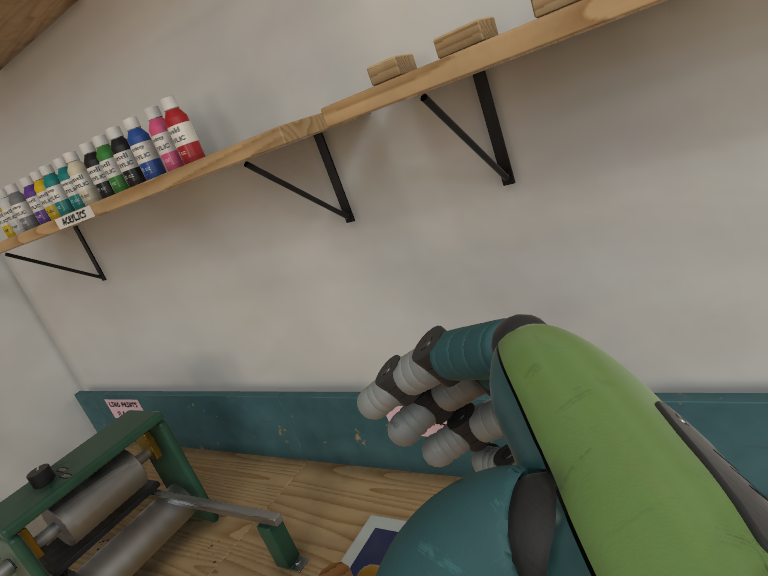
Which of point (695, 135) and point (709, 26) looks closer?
point (709, 26)

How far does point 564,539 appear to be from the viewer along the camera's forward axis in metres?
0.081

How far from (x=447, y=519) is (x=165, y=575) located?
1.020 m

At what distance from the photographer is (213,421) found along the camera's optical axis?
1212 millimetres

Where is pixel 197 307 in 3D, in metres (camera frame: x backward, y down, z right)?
(-1.122, 0.042, -0.399)

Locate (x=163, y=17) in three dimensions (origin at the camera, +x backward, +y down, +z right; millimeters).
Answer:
(-824, -424, -346)

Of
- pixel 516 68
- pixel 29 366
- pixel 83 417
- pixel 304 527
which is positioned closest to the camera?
pixel 516 68

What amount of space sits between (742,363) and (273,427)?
83.7cm

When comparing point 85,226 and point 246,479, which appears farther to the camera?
point 85,226

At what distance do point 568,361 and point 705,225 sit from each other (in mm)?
572

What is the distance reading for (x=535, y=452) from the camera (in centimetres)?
9.9

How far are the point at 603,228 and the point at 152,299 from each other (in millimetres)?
974

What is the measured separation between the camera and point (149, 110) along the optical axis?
2.574 feet

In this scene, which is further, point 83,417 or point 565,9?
point 83,417

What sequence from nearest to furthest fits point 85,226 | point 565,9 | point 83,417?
point 565,9
point 85,226
point 83,417

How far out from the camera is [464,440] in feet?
0.680

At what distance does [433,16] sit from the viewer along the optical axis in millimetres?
625

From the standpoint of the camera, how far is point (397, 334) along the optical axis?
0.877m

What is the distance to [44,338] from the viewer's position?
1.532 metres

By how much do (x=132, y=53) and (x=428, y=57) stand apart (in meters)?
0.550

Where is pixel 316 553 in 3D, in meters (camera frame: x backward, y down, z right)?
(-0.841, 0.425, -0.108)

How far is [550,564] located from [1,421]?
1.742m

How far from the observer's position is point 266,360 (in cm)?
108.6
